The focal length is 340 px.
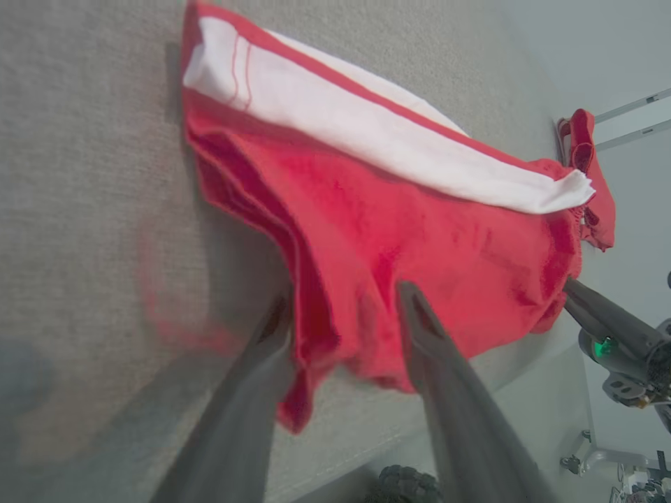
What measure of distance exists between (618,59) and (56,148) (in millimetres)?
1463

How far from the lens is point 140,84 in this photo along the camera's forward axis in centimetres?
12.0

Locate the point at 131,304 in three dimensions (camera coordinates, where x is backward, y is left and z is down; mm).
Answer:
(-111, 64, 17)

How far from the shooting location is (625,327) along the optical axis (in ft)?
0.799

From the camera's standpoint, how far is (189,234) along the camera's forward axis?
12.6cm

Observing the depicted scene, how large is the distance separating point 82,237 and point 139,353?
0.039 meters

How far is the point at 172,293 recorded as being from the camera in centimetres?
12.0

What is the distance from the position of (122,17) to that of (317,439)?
190 mm

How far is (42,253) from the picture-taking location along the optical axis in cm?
9.7

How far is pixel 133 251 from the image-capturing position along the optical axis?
11.2 cm

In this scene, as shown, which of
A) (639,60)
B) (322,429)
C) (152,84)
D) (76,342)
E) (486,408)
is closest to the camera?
(486,408)

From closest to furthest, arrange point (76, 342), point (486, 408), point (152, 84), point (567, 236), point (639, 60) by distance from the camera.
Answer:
1. point (486, 408)
2. point (76, 342)
3. point (152, 84)
4. point (567, 236)
5. point (639, 60)

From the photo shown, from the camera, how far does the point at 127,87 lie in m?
0.117

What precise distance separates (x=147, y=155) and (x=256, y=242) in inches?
1.90

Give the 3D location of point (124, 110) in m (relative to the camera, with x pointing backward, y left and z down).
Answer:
(-0.116, 0.068, -0.046)

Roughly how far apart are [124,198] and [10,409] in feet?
0.214

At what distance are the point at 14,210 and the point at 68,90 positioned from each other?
39 mm

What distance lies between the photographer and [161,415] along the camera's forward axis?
0.115 m

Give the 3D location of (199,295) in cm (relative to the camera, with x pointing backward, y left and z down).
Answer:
(-12.6, 4.8, 1.6)

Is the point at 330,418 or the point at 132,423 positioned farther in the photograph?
the point at 330,418

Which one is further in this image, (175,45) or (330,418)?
(330,418)

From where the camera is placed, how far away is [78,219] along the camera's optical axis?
4.07 inches

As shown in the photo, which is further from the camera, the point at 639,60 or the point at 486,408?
the point at 639,60
